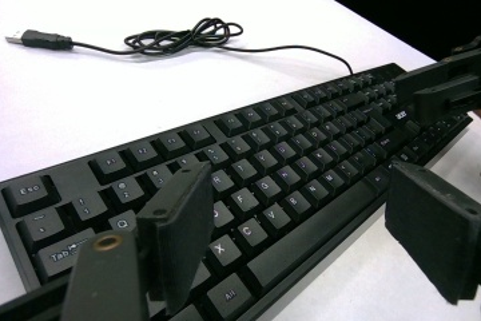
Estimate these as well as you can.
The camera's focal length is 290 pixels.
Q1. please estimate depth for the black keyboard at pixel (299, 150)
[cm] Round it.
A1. The depth is 22 cm.

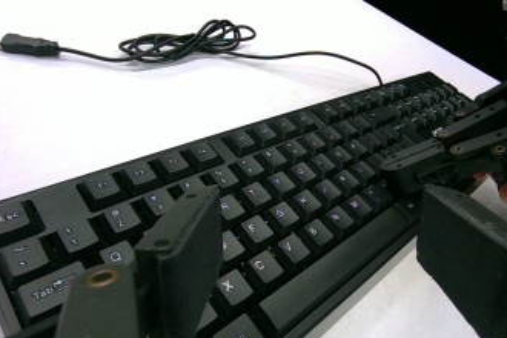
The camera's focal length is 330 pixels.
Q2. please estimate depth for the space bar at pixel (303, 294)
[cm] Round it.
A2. The depth is 16 cm.

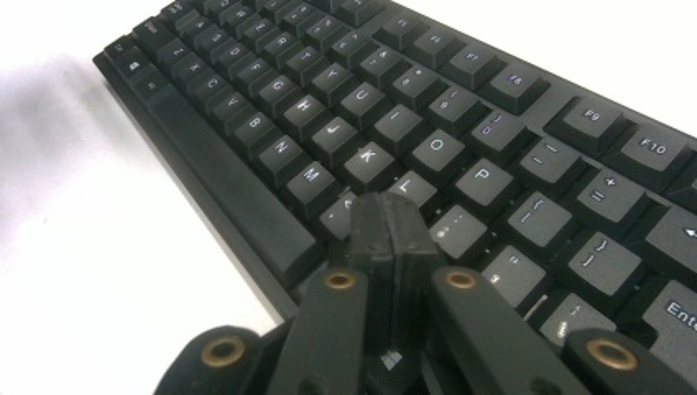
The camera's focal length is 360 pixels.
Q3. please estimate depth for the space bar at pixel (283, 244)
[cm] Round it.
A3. The depth is 12 cm.

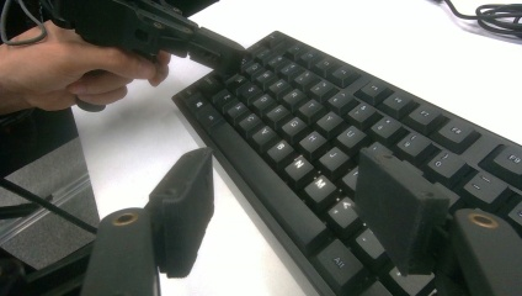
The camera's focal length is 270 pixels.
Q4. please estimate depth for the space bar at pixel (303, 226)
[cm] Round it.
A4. The depth is 14 cm.

